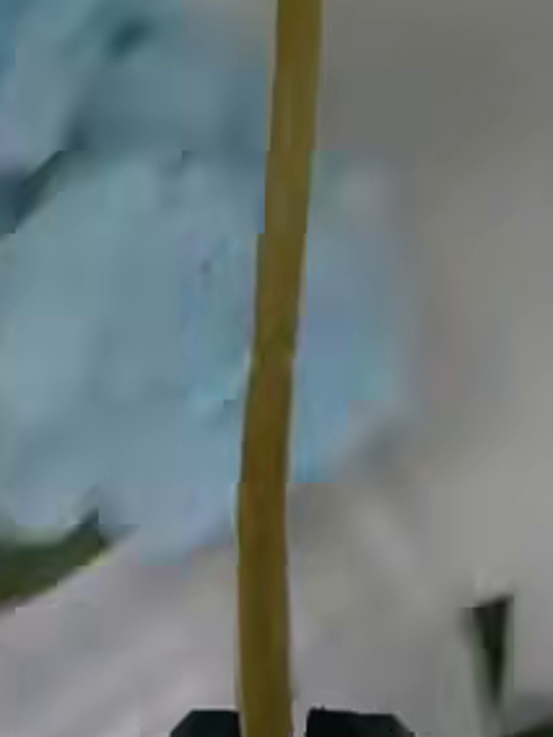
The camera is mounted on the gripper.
**Report the depth value at point (x=479, y=172). A rough figure will do.**
approx. 14 in

**In this picture, how far from the camera is point (x=481, y=432)? A rough figure will do.**
approx. 14 in

**Estimate depth: point (x=510, y=128). A rough figure will do.**
approx. 14 in

**Measure how far point (x=479, y=172) and point (x=434, y=688) are from each other. A rough figure will do.**
approx. 7 in

